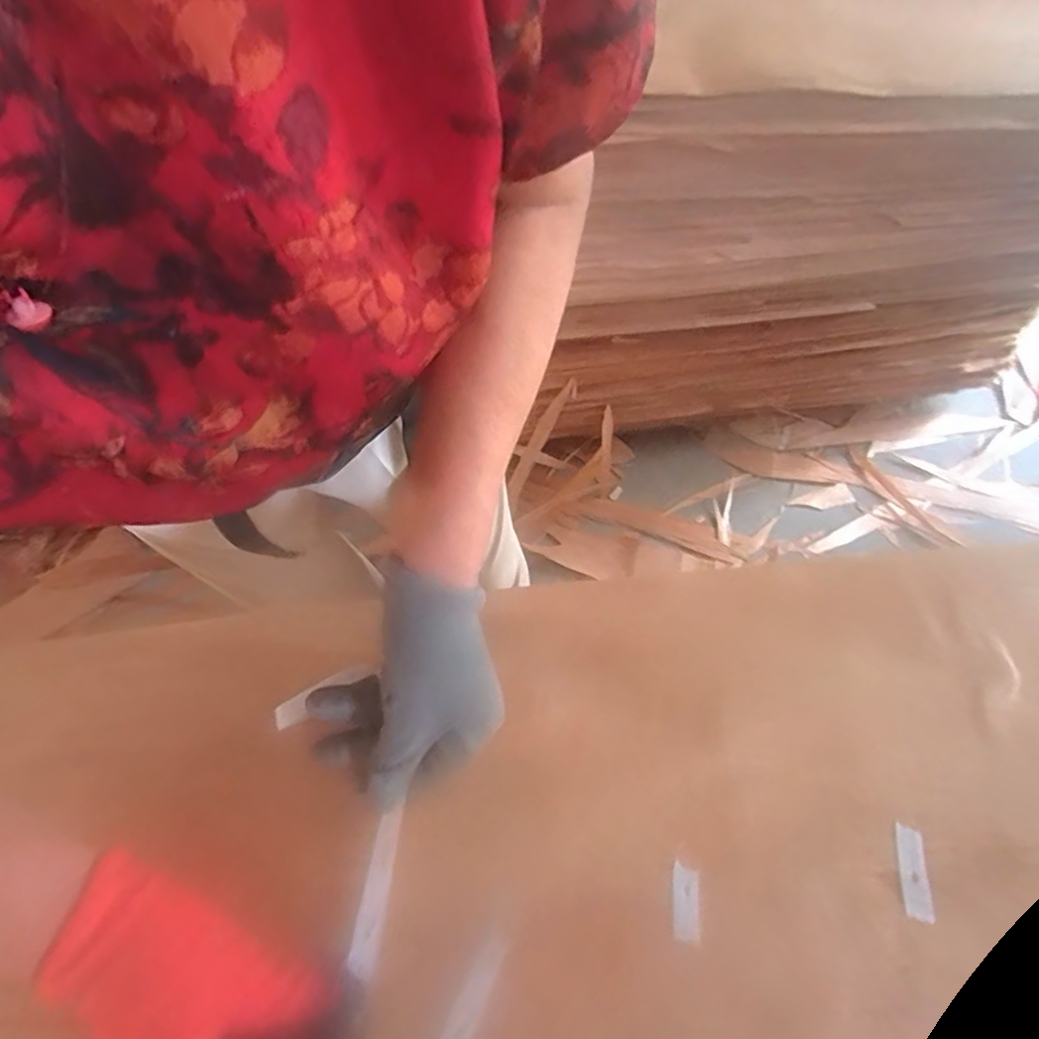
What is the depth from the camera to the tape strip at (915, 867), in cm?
33.2
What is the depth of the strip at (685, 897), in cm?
33.1
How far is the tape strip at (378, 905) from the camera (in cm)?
32.7
